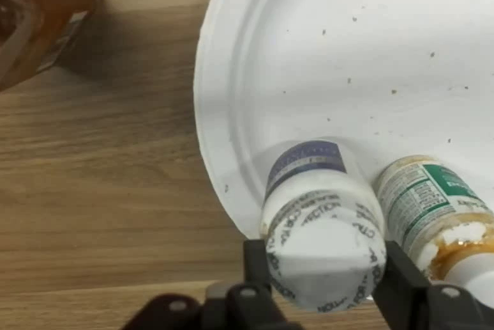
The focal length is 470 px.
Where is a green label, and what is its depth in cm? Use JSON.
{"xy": [454, 186], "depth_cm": 20.6}
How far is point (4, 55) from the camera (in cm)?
14.4
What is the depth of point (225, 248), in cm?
27.2
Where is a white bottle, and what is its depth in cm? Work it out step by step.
Pixel: (321, 218)
Edges: (266, 241), (381, 210)
Size in pixels = sqrt((381 - 266)^2 + (241 - 210)^2) = 119 px
True size ≈ 4.2 cm
Depth = focal length * true size / size in pixels = 470 * 4.2 / 119 = 16.6 cm
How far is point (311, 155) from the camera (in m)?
0.200
